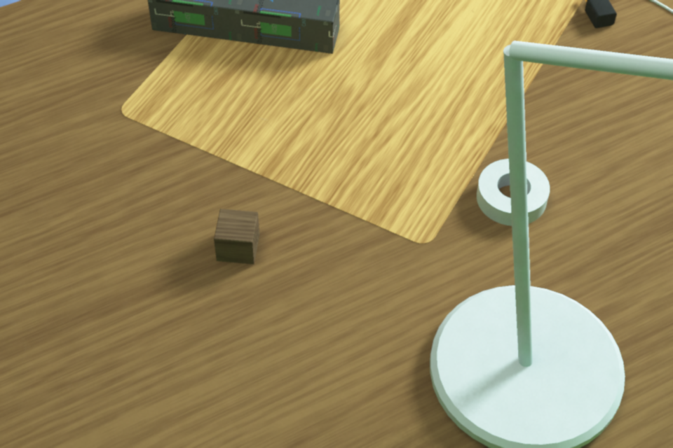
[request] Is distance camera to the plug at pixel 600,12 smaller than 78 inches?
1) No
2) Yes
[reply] 2
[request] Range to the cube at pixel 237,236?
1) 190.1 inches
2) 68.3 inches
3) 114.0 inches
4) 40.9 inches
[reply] 4
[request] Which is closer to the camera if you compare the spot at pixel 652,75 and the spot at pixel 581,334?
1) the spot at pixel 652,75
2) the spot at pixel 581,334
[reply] 1
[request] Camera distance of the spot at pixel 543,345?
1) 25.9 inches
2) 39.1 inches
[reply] 2
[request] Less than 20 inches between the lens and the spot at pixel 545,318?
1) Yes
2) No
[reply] 2
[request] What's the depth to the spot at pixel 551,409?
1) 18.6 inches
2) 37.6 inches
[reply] 2
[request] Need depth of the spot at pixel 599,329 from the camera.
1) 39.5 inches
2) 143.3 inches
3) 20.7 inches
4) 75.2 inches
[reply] 1
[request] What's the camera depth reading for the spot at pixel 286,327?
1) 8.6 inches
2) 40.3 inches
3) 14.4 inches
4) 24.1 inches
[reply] 2
